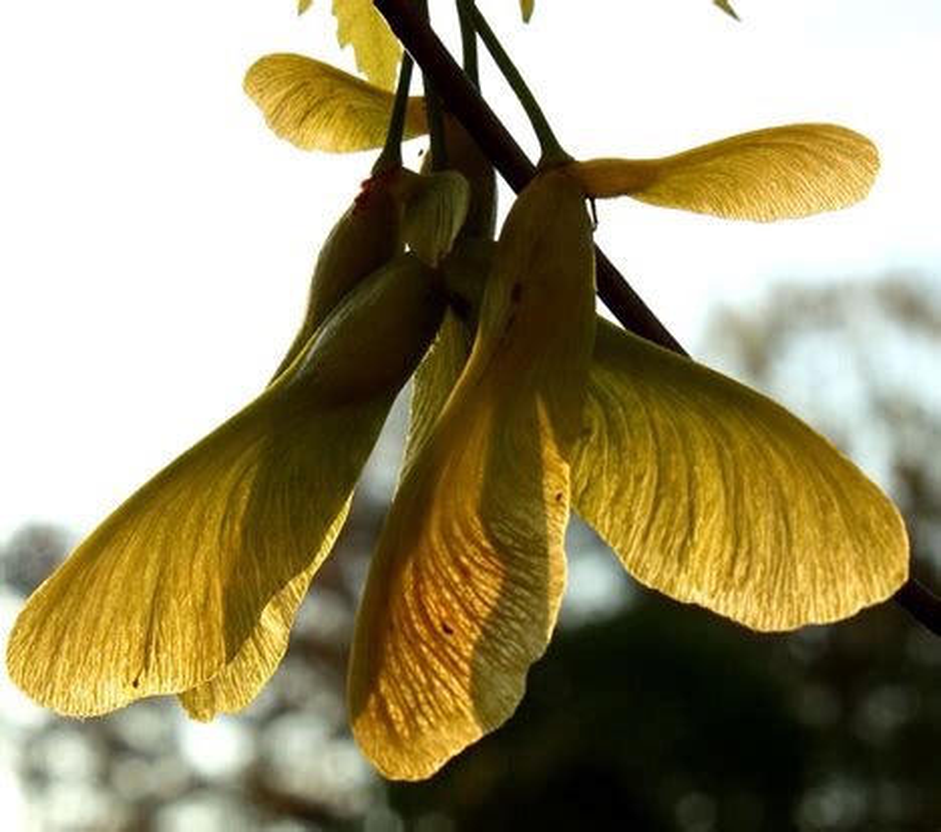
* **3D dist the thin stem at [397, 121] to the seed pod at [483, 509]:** 4.5 centimetres
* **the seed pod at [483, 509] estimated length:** 4.2 centimetres
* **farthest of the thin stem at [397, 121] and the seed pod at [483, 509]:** the thin stem
